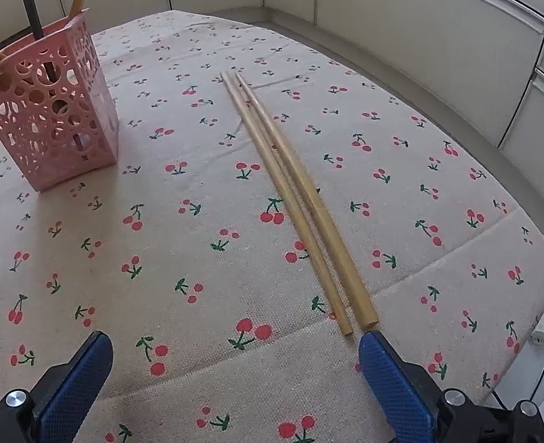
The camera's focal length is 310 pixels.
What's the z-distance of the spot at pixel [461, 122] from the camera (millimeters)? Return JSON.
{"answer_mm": 616}
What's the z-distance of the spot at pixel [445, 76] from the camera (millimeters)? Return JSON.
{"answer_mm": 588}
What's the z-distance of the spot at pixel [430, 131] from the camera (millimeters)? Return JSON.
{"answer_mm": 217}
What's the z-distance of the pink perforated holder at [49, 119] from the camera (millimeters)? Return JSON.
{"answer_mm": 142}
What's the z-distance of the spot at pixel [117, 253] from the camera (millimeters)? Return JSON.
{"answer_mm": 144}
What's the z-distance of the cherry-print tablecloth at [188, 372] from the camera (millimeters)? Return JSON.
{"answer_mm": 110}
